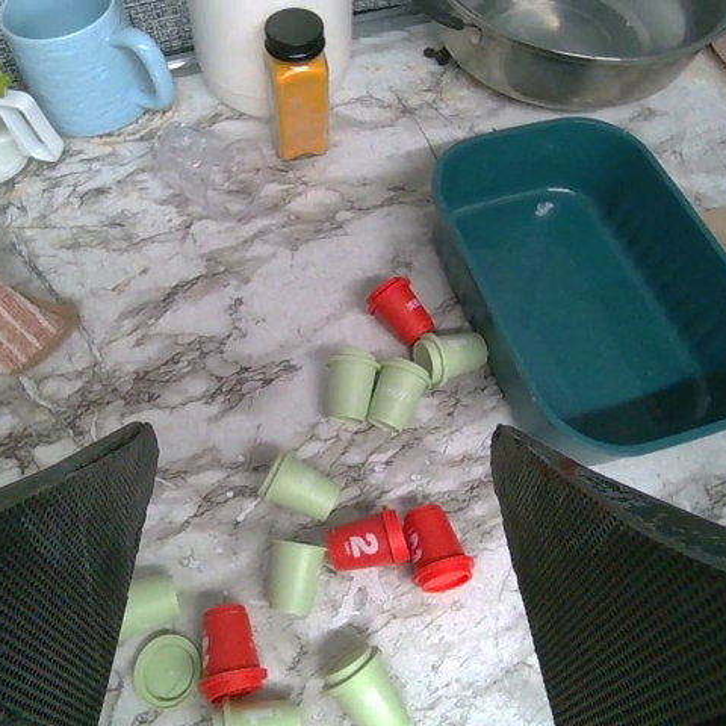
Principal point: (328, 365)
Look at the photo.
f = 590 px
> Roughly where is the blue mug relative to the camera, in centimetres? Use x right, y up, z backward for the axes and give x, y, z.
-17.9, 22.5, -45.0
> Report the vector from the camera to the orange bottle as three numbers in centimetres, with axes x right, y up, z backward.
-2.4, 23.1, -40.7
